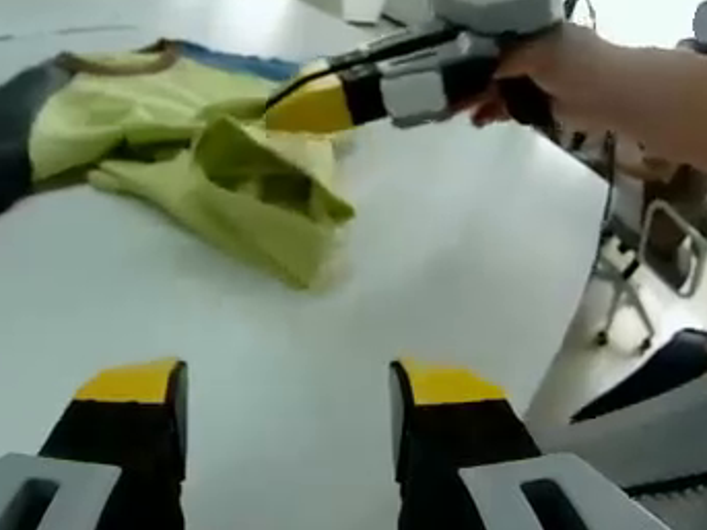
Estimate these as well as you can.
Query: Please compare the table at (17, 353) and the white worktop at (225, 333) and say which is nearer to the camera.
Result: the table
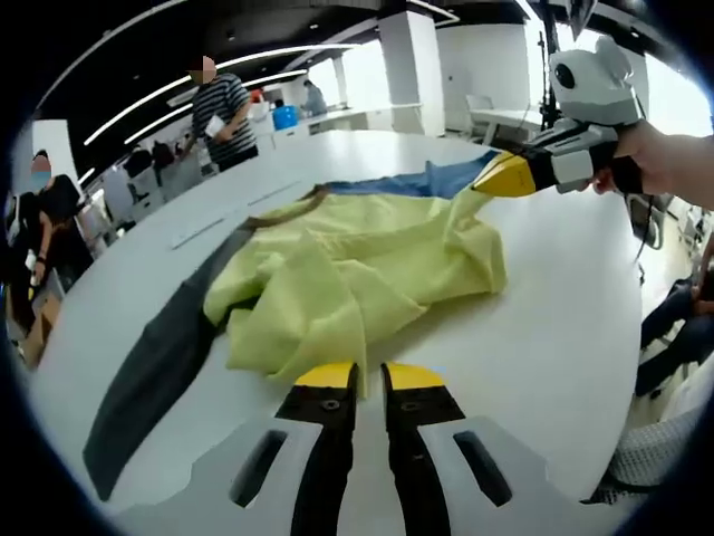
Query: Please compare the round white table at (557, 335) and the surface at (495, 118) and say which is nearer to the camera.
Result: the round white table at (557, 335)
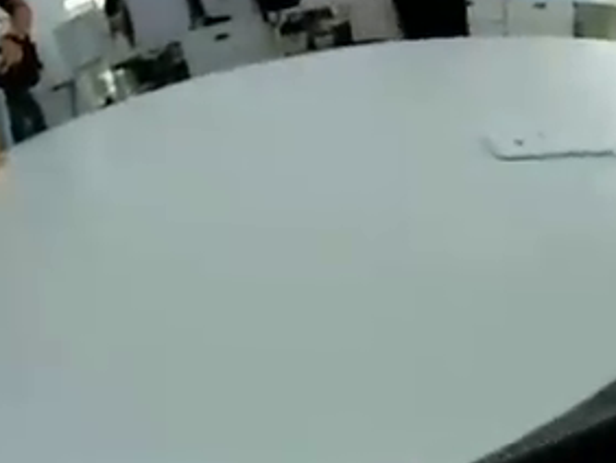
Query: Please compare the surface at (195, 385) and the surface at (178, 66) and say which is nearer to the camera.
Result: the surface at (195, 385)
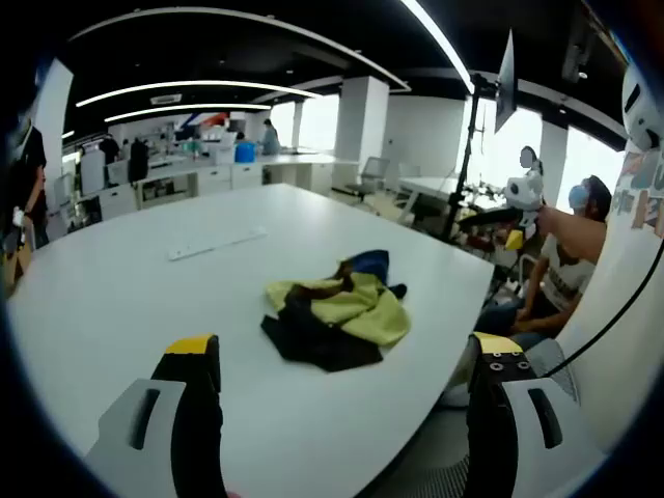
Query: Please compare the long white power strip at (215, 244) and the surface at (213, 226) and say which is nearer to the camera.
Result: the long white power strip at (215, 244)
